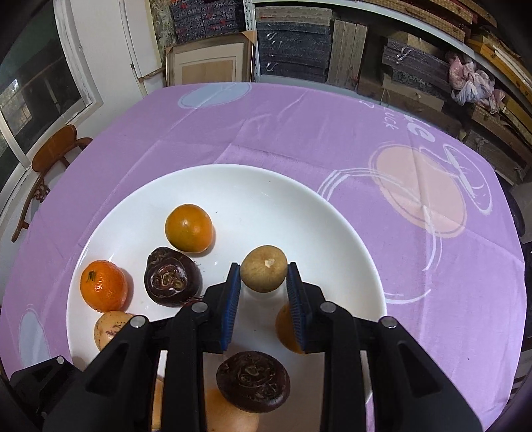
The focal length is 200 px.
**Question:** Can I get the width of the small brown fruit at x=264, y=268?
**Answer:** 2.6 centimetres

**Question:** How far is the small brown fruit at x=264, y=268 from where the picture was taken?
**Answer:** 11.0 centimetres

